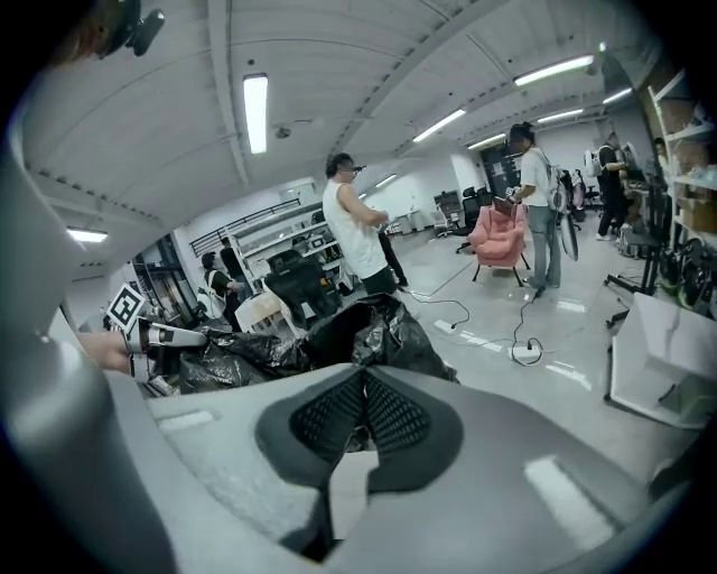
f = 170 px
Looking at this photo, what's the depth of point (362, 243) (feet)? Format: JSON Answer: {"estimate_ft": 3.8}
How far apart are point (384, 131) and point (362, 243) in real space, point to point (feet)? Format: JSON Answer: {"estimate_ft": 11.3}
Point (429, 266) — depth (feet)? Format: JSON Answer: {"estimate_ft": 10.3}
Work out whether point (267, 311) or point (250, 257) is the more distant one. Format: JSON Answer: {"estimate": "point (250, 257)"}
